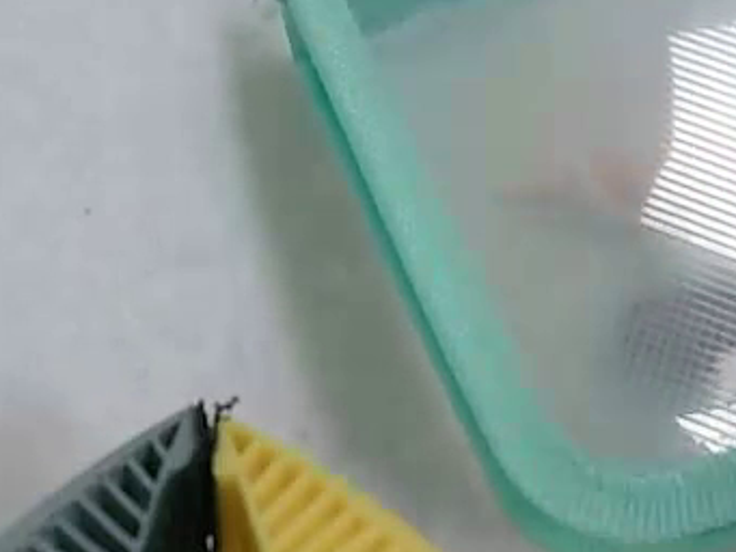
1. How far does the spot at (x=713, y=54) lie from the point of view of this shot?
Approx. 8.3 inches
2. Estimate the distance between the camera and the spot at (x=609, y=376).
Approx. 7.4 inches
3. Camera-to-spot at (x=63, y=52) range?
Approx. 8.5 inches
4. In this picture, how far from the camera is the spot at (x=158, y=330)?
Approx. 7.5 inches
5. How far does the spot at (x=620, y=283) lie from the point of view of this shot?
Approx. 7.6 inches
